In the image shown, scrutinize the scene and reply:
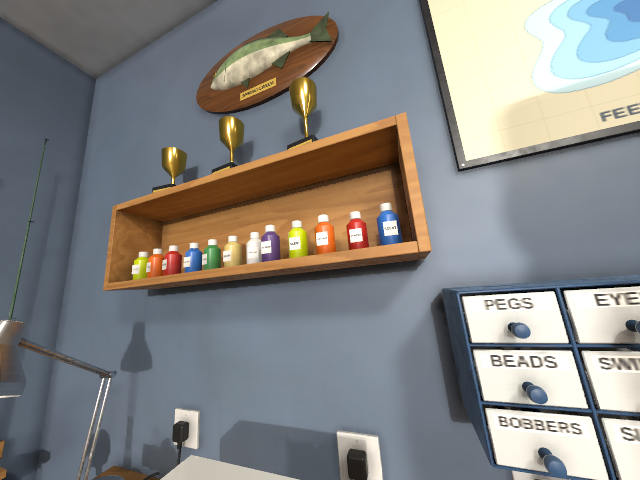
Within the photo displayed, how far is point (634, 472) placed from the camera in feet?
0.738

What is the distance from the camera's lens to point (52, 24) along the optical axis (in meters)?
0.908

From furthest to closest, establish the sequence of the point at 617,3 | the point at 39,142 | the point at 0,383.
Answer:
the point at 39,142, the point at 617,3, the point at 0,383

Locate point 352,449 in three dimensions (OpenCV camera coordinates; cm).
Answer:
(6.3, 40.6, 43.8)

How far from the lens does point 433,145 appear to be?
494mm

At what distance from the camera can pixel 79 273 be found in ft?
2.965

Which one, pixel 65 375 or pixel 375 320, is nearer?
pixel 375 320

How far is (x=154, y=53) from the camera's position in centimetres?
97.9

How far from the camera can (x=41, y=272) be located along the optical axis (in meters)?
0.873

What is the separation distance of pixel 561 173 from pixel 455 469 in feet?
1.815

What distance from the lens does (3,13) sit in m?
0.862

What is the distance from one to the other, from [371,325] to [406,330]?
69 mm

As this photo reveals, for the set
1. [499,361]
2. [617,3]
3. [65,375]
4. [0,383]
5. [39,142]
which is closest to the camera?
[499,361]

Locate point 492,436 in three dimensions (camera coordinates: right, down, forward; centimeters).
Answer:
(20.4, 23.2, 26.7)

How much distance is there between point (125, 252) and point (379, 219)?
711 mm

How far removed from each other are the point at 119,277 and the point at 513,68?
3.468 ft

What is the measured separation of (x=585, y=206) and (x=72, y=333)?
4.993ft

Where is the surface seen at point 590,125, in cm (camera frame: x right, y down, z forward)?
(47.0, -19.9, 39.3)

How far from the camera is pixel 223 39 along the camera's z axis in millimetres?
822

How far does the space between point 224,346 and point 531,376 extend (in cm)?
61.6

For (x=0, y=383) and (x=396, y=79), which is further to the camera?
(x=396, y=79)

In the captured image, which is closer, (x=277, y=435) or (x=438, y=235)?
(x=438, y=235)

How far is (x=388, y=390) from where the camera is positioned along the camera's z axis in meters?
0.447
